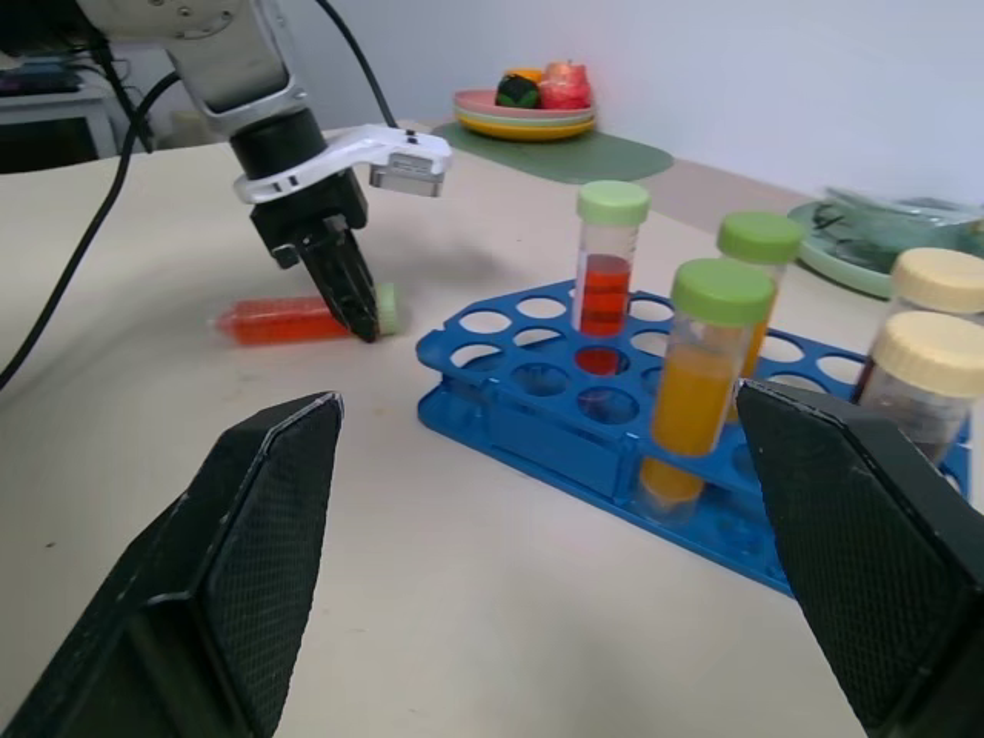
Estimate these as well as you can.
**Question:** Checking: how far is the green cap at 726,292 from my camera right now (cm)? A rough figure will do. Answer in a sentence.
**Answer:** The z-distance from the camera to the green cap at 726,292 is 20 centimeters.

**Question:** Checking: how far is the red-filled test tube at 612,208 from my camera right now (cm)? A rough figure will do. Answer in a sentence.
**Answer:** The z-distance from the camera to the red-filled test tube at 612,208 is 28 centimeters.

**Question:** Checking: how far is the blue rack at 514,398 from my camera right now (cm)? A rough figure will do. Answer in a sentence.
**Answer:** The z-distance from the camera to the blue rack at 514,398 is 27 centimeters.

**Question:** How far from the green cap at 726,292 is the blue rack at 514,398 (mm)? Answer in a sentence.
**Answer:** A straight line from the blue rack at 514,398 to the green cap at 726,292 would be 105 millimeters long.

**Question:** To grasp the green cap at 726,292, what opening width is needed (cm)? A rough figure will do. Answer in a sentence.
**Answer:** The estimated width of the green cap at 726,292 is 3 centimeters.

